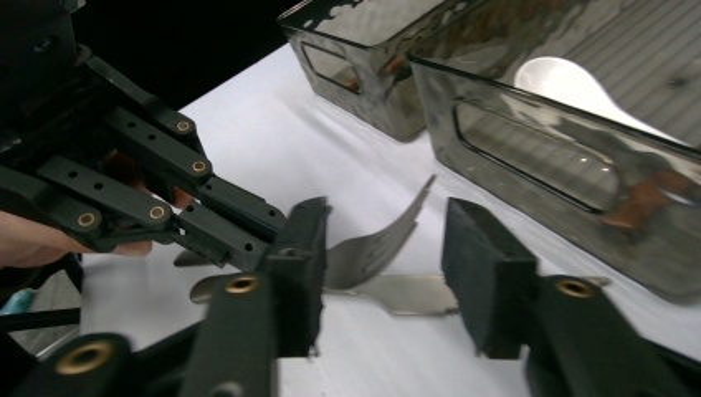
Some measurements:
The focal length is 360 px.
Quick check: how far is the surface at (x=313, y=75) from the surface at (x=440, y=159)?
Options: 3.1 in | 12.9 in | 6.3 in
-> 6.3 in
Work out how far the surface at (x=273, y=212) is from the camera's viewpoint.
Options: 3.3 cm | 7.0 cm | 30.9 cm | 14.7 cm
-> 14.7 cm
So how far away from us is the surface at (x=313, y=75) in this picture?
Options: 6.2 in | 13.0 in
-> 13.0 in
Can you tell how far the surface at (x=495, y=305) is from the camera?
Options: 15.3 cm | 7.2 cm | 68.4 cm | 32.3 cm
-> 7.2 cm
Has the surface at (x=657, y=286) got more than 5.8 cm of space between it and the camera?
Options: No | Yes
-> Yes
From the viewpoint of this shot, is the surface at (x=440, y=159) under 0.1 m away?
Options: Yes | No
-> No
